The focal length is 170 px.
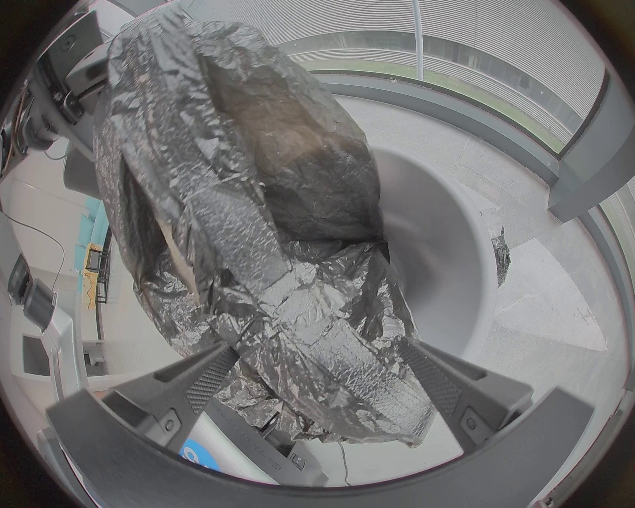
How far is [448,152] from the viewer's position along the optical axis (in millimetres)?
307

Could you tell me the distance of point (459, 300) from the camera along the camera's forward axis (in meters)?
0.098

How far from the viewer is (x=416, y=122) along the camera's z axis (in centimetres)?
34.8

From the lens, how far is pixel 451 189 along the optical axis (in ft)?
0.310

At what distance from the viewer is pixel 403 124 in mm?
360

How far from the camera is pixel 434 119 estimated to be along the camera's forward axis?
13.02 inches

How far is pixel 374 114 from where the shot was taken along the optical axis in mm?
398

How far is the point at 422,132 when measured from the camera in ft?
1.112

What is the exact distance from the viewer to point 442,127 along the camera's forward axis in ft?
1.051

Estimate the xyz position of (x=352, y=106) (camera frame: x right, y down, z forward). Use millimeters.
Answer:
(110, -464, 429)

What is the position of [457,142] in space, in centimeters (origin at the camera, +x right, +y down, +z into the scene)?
(34.5, -27.8, 30.1)
